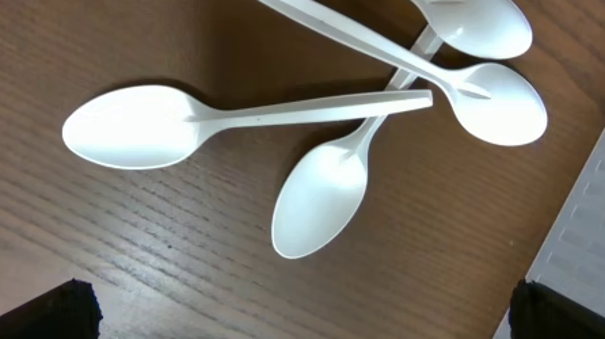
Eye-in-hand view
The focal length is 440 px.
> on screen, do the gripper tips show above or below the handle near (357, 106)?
below
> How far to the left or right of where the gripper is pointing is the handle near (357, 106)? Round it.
1 inch to the right
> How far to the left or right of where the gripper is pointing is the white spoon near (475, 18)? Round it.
3 inches to the right
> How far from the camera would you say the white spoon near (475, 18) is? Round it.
8 inches
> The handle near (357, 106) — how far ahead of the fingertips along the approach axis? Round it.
5 inches
